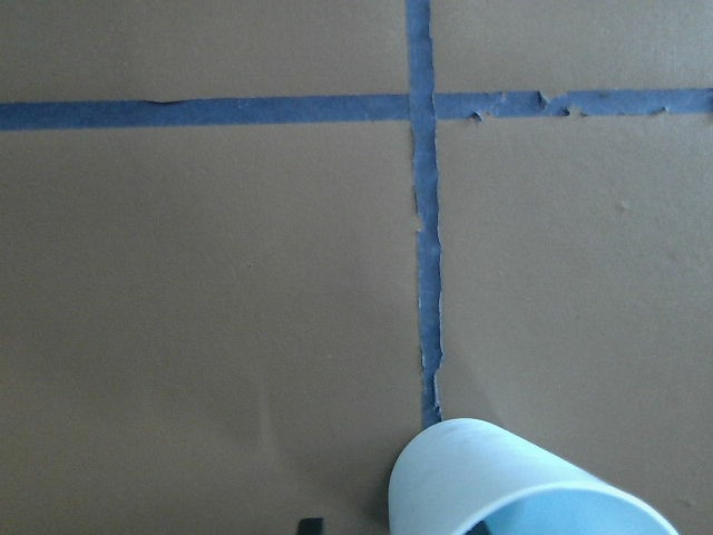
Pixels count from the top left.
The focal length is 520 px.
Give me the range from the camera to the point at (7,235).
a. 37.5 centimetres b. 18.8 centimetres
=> b
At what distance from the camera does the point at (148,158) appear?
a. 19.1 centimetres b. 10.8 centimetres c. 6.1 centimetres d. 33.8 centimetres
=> a
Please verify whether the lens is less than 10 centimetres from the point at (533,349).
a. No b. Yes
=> a
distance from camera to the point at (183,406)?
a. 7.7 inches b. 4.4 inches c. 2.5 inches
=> a
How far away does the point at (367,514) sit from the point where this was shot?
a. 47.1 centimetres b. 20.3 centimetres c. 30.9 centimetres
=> b
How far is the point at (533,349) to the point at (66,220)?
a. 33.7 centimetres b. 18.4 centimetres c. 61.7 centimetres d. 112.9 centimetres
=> b
